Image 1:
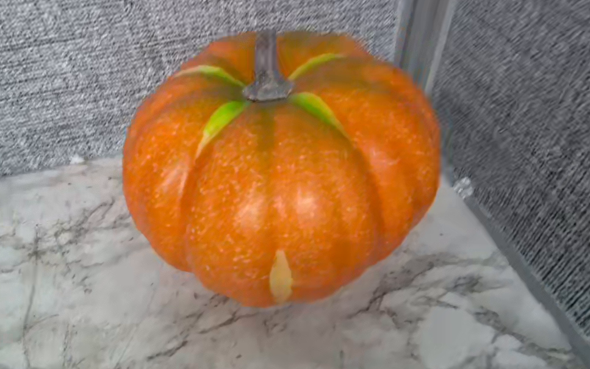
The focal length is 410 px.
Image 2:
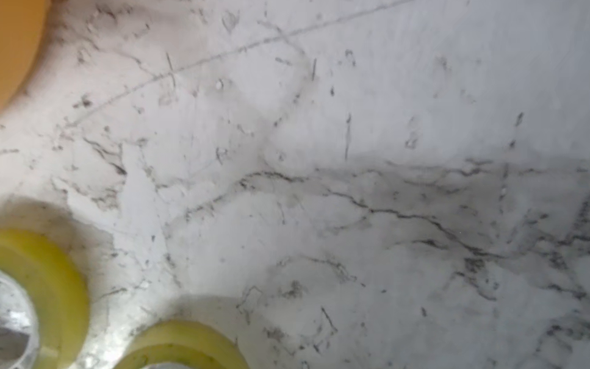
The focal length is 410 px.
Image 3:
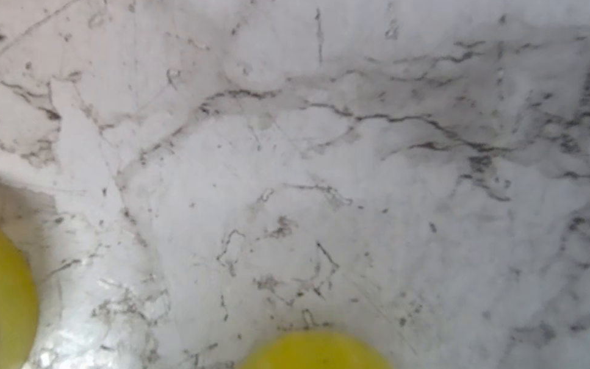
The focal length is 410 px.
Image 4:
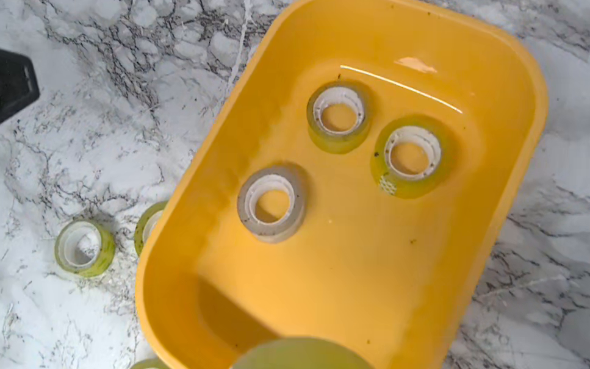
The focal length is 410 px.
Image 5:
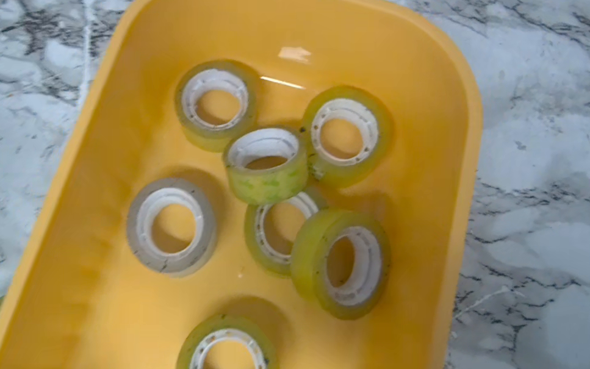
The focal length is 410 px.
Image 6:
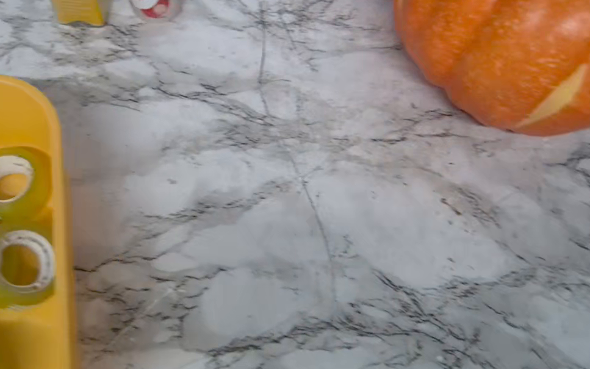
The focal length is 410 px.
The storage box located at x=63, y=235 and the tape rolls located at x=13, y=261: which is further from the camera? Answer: tape rolls
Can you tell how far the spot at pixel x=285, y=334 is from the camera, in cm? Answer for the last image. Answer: 26.1
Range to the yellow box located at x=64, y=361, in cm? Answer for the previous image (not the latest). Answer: 18.6
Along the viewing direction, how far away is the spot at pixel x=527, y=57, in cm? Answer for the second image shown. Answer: 12.9
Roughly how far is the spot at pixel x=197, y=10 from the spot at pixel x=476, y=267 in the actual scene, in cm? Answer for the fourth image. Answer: 30.3
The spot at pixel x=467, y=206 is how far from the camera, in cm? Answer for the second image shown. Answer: 12.8
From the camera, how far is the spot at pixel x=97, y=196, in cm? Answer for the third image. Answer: 9.8
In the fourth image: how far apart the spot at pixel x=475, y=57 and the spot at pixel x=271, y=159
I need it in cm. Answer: 14.3
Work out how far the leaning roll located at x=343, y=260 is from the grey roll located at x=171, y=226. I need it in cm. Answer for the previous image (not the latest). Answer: 9.5
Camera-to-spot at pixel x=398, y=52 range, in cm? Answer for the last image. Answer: 42.0
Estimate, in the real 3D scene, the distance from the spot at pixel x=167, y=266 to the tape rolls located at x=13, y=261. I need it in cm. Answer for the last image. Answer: 9.4
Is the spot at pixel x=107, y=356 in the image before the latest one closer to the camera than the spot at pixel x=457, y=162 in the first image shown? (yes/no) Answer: Yes
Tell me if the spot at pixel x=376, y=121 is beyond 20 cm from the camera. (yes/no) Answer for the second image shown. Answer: No
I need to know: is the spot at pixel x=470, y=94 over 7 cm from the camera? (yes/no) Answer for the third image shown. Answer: Yes
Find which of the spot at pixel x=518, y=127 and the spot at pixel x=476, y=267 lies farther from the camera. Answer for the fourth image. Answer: spot at pixel x=518, y=127
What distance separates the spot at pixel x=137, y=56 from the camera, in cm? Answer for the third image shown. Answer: 9.9
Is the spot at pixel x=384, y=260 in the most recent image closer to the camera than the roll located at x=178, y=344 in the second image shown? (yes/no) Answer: No
